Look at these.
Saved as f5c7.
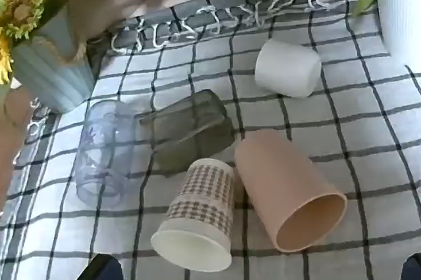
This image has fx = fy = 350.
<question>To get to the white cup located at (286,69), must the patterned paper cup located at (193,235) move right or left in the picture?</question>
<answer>right</answer>
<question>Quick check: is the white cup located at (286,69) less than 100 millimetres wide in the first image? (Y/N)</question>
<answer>Y</answer>
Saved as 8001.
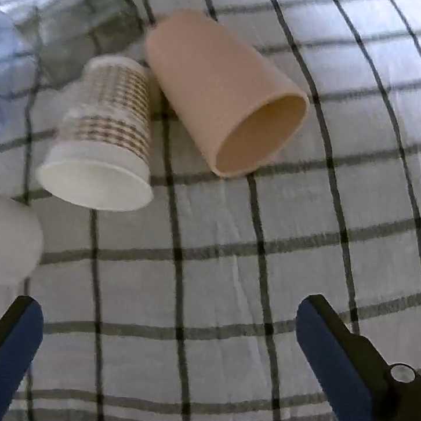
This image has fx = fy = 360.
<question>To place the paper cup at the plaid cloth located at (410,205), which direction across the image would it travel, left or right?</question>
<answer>right</answer>
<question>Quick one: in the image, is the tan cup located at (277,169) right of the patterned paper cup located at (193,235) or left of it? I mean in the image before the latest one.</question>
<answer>right</answer>
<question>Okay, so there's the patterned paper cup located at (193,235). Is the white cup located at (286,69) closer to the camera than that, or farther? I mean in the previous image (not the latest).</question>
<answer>farther</answer>
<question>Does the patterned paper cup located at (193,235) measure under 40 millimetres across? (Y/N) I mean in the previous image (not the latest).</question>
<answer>N</answer>
